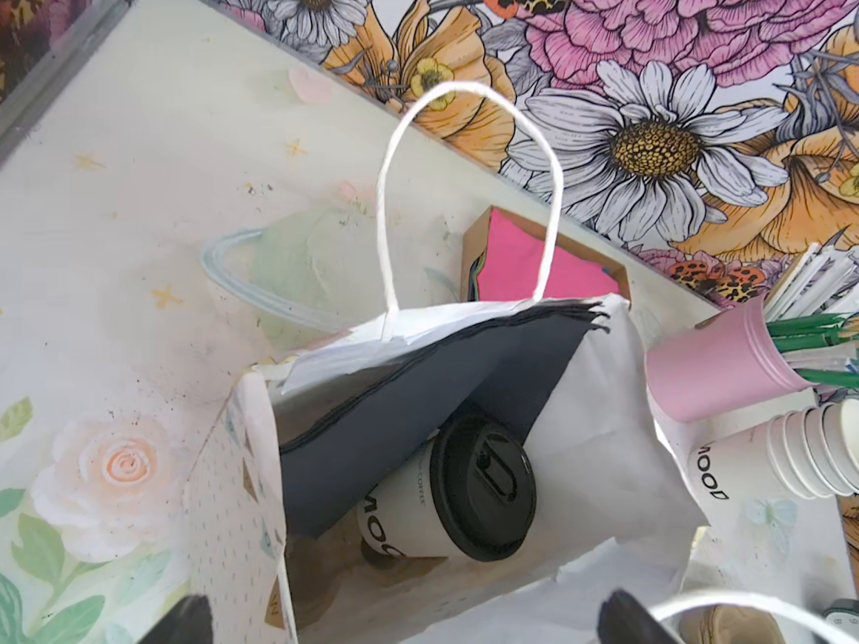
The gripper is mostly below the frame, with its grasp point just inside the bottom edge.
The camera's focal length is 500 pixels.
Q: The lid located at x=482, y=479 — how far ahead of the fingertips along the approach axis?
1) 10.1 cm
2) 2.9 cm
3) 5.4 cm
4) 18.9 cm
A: 4) 18.9 cm
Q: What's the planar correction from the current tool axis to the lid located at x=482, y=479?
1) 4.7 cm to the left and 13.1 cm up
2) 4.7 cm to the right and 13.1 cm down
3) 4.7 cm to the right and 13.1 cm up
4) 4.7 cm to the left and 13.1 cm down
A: 2) 4.7 cm to the right and 13.1 cm down
